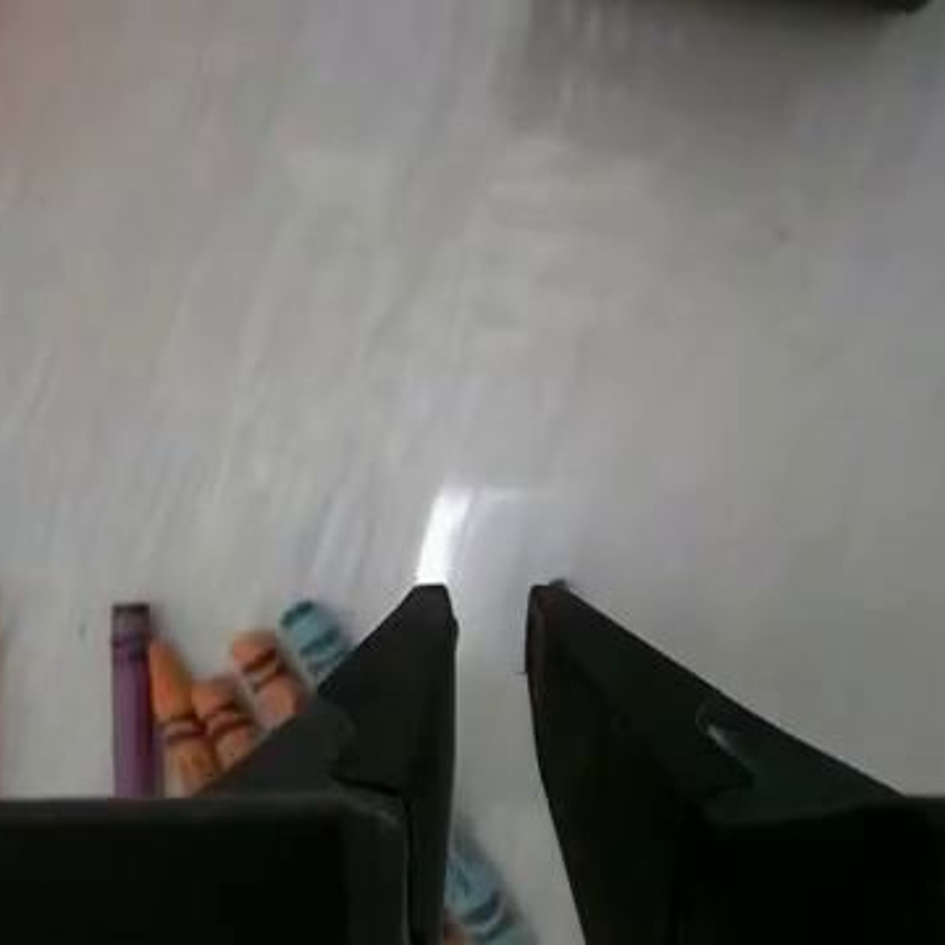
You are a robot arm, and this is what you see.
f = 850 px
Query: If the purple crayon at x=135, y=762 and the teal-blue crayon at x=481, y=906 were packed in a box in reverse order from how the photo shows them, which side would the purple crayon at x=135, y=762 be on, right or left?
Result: right
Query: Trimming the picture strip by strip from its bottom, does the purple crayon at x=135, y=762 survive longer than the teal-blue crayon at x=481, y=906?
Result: yes
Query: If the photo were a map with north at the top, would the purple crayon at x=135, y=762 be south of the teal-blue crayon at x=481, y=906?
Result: no
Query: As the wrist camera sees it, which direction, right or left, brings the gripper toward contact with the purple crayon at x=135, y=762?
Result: left
